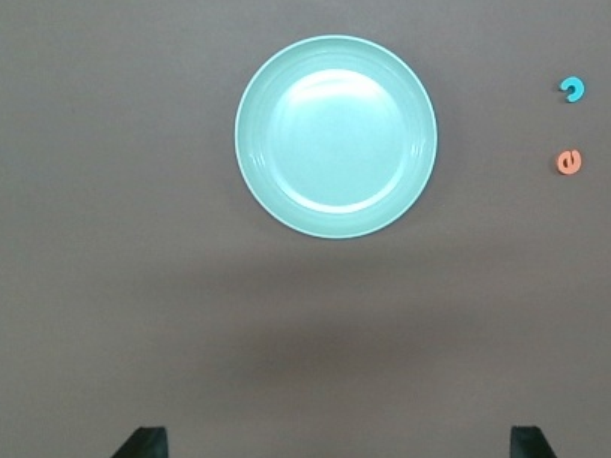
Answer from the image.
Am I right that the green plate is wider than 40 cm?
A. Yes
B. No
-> B
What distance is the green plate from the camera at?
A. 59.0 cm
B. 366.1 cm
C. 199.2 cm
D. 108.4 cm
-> A
